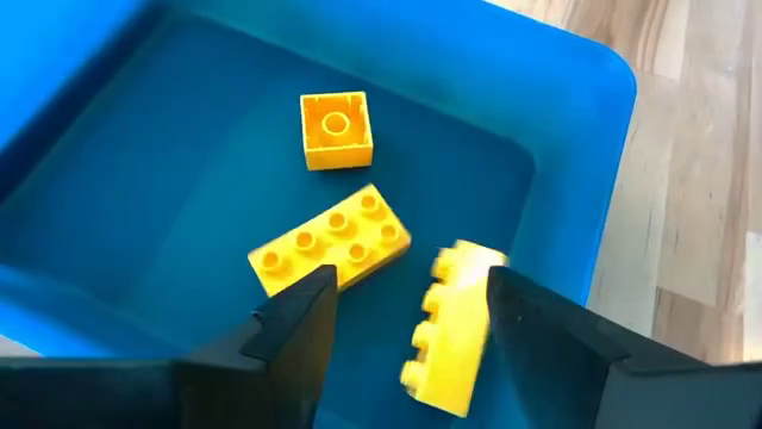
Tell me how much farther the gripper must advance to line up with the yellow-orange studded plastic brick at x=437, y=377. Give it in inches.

0.7 inches

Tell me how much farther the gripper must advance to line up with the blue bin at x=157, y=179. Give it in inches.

3.6 inches

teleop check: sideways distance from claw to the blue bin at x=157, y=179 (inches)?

left by 4.9 inches

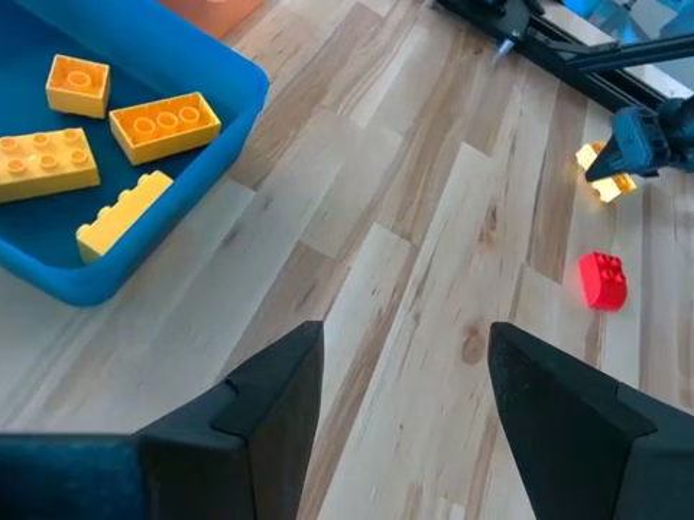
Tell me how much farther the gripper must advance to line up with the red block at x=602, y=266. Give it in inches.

11.6 inches

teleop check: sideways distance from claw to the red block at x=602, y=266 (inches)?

right by 7.6 inches

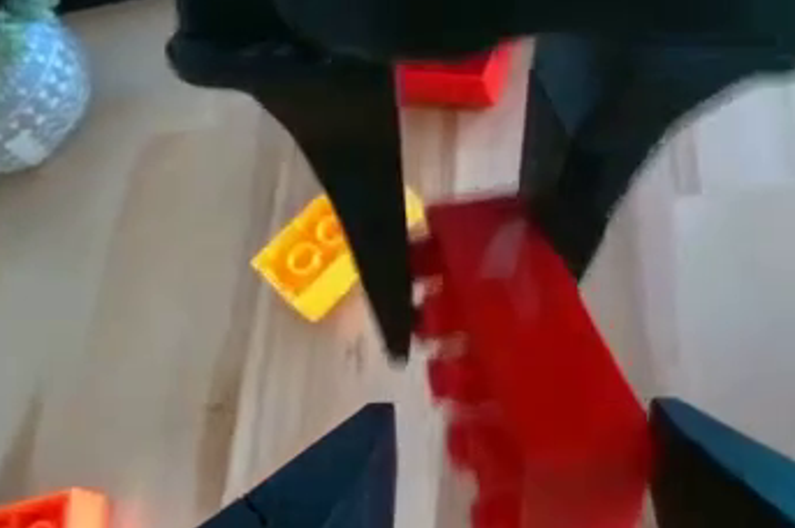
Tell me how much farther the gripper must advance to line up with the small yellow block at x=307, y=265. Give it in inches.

7.6 inches

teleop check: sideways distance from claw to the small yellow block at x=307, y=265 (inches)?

left by 2.8 inches

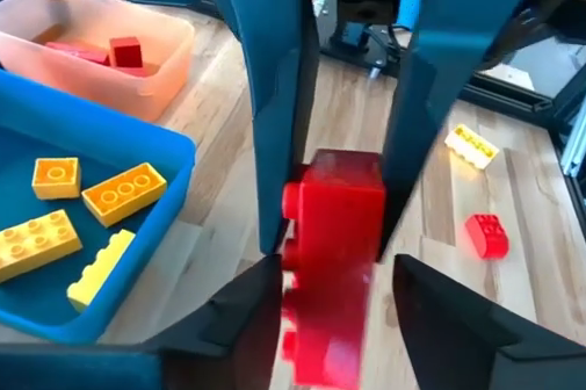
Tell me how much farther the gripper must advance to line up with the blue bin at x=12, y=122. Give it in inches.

11.0 inches

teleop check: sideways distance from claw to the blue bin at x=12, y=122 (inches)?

left by 12.1 inches

